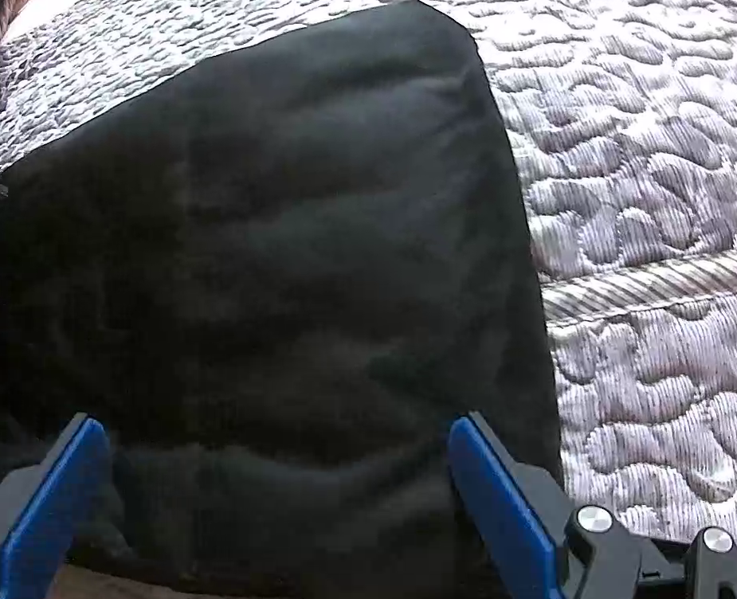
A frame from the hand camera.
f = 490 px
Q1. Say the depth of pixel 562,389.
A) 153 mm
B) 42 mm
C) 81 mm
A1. A

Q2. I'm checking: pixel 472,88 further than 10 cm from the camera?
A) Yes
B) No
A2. A

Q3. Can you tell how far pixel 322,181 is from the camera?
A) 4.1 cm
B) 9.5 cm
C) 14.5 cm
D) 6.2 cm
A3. C

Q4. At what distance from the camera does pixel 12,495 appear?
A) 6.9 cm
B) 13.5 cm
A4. A

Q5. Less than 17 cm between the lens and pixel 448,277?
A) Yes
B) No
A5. A

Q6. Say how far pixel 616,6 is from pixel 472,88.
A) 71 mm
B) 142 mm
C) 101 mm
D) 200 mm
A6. B

